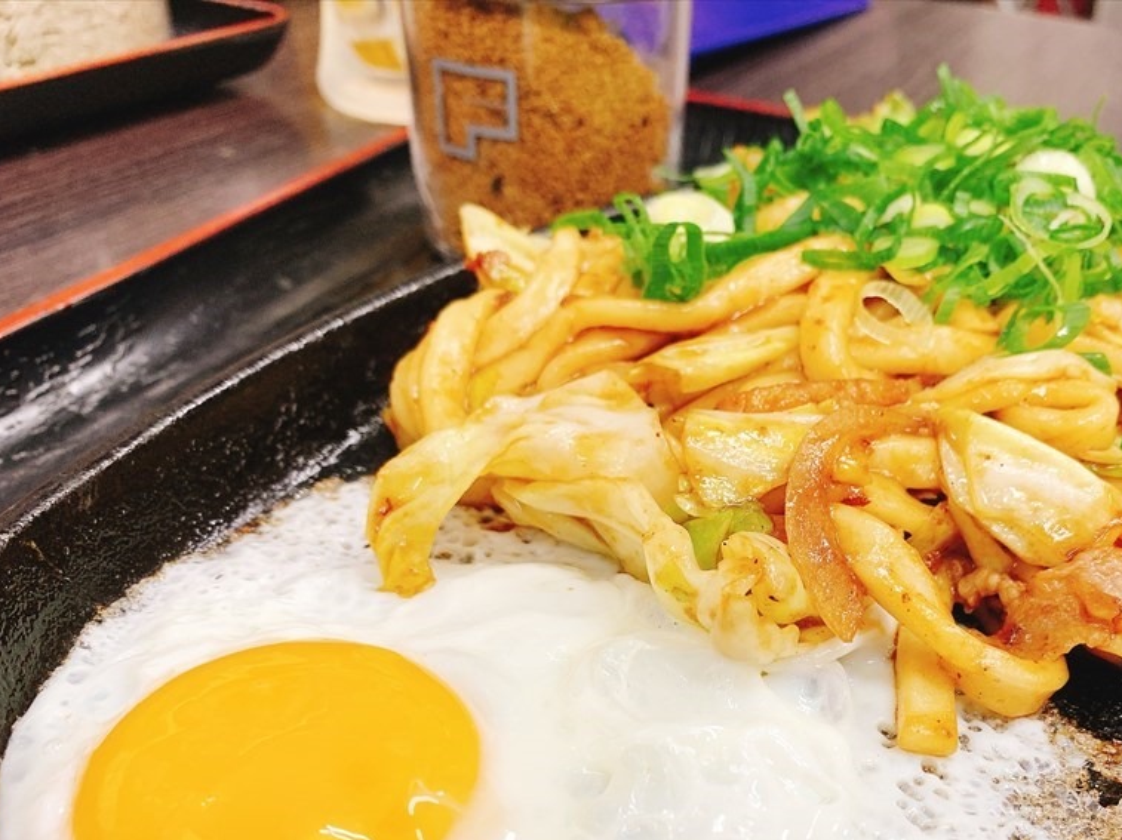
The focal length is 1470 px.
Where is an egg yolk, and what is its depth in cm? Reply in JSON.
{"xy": [276, 785], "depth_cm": 15.5}
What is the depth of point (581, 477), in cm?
19.2
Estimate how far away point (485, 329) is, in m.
0.22
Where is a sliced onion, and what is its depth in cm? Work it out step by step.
Position in the image: (820, 502)
Endpoints: (826, 624), (844, 408)
Span in pixels = sqrt((844 - 826)^2 + (624 - 408)^2) = 217 px
Actual span: about 2.7 cm
Distance = focal length * actual span / span in pixels = 1470 * 2.7 / 217 = 18.3 cm
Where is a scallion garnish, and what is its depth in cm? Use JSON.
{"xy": [938, 208], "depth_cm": 23.5}
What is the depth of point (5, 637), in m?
0.17
